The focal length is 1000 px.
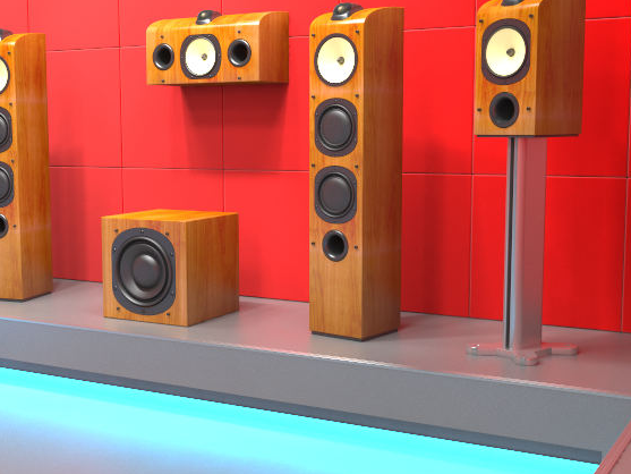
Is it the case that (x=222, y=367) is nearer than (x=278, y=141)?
Yes

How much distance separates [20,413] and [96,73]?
1.61 meters

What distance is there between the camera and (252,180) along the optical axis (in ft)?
12.8

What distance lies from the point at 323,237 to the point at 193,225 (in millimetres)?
465

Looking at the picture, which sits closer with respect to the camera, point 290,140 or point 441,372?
point 441,372

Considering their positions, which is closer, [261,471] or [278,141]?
[261,471]

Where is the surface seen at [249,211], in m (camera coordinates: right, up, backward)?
(-0.26, 0.10, -3.92)

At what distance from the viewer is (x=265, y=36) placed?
361cm

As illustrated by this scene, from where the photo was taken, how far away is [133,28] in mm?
4083

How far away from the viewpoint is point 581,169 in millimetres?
3359

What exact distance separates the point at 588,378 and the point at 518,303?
1.03 ft

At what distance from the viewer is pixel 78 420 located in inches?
124

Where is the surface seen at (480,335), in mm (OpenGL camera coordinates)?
(528, -316, -3297)

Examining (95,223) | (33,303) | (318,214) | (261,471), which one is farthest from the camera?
(95,223)

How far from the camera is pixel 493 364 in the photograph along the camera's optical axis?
2900 millimetres

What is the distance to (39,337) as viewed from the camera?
3440 mm

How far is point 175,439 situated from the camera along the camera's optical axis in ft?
9.73

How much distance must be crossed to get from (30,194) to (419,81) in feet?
5.06

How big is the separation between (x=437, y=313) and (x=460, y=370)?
80 centimetres

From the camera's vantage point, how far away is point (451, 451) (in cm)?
291

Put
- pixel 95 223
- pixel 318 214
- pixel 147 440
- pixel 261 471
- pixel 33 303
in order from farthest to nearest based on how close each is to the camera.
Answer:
1. pixel 95 223
2. pixel 33 303
3. pixel 318 214
4. pixel 147 440
5. pixel 261 471

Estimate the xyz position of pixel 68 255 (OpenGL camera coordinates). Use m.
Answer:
(-1.09, -0.08, -4.36)

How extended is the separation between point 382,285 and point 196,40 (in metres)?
1.18
